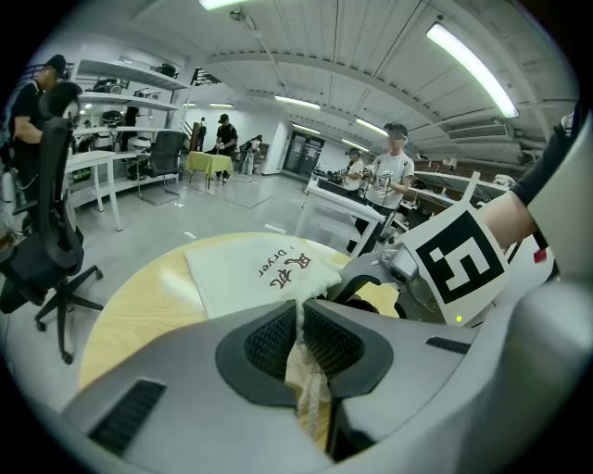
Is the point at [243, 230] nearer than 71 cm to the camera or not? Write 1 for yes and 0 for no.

0

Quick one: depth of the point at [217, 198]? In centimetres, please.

Roughly 232.0 cm.

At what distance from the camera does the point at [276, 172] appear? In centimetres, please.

Approximately 584.2 cm.

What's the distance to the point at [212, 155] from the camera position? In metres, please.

2.258 m, roughly.

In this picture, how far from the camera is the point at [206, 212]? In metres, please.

The camera is 1.818 m from the point at [206, 212].

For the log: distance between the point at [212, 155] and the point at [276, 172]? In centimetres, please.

It's about 383.6 cm.

